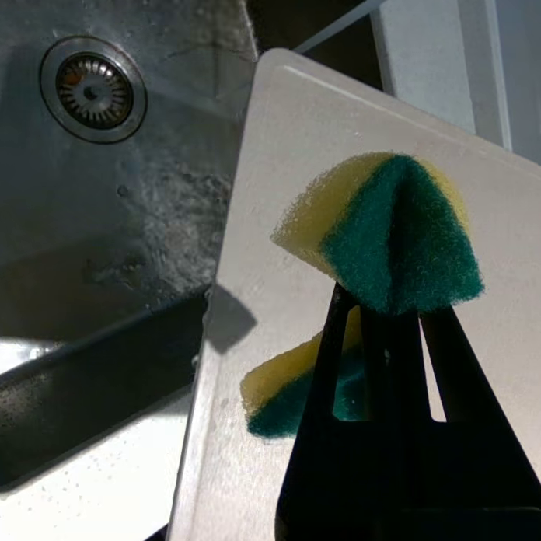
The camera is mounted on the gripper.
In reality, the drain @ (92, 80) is 4.3in wide.
